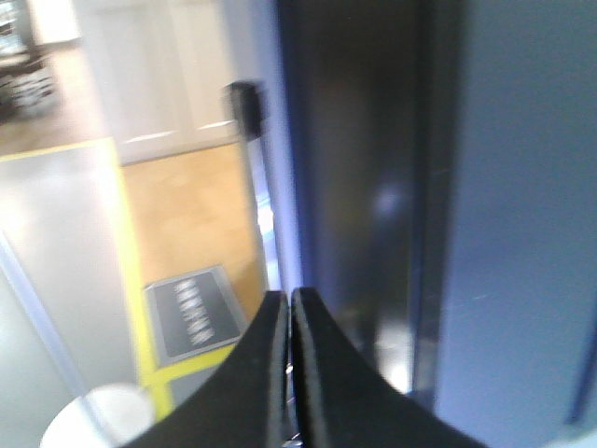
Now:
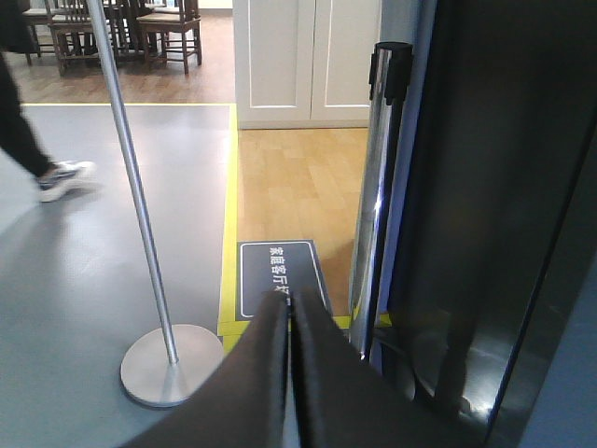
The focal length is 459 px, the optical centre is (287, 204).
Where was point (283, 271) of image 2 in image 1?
[192, 306]
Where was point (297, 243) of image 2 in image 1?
[200, 274]
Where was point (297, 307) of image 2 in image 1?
on the gripper
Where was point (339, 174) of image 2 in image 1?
[231, 192]
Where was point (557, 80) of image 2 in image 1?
[391, 102]
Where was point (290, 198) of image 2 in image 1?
[187, 227]
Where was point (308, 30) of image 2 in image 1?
[169, 55]
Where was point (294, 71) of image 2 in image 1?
[164, 97]
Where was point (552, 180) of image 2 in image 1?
[406, 187]
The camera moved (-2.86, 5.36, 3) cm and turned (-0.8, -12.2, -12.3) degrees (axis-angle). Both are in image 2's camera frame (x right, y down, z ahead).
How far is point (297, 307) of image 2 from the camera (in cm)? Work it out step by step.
Same point in image 1: it moves with the camera, so can't triangulate
Depth ~ 10.4 cm
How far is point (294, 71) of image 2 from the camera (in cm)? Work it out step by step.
Same point in image 1: (164, 97)
Lens distortion: small
With the camera's turn undone = (164, 97) rotated by (0.8, 12.2, 12.3) degrees = (289, 80)
Shift in y = 80 - 71 = 9 px, too small to triangulate
Depth ~ 286.0 cm
